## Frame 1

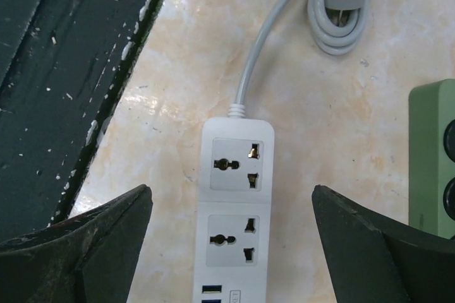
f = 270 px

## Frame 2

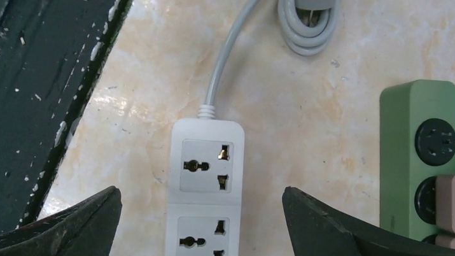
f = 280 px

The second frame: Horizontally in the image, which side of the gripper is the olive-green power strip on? right
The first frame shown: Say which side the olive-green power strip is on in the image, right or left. right
